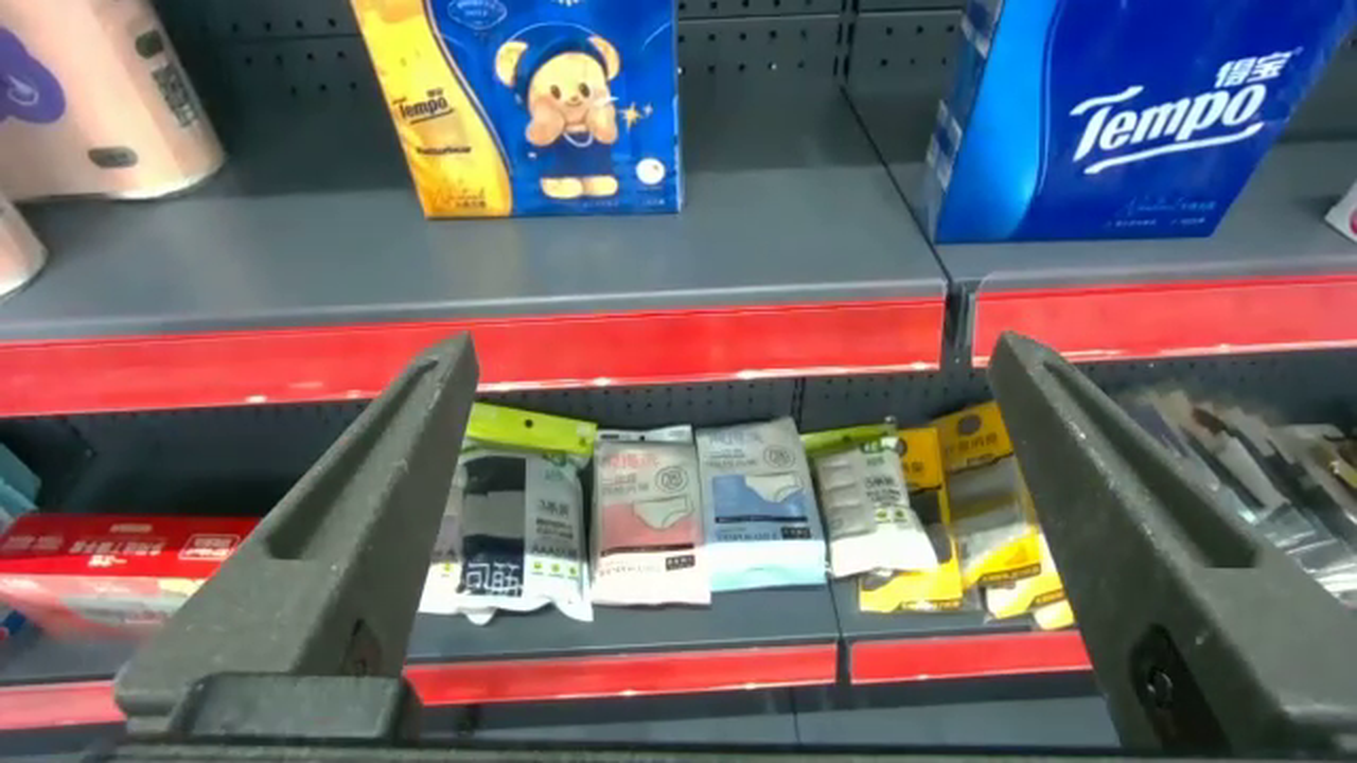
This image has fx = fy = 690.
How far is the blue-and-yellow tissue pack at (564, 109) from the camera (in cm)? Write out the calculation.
Physical span ≈ 16.2 cm
Opposite edges: (389, 109), (677, 109)
Apparent span = 677 − 389 = 288 px
Depth = focal length × physical span ÷ apparent span = 690 × 16.2 ÷ 288 = 38.8 cm
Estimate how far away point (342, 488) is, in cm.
8.9
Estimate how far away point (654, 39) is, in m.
0.358
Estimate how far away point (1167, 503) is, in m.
0.088
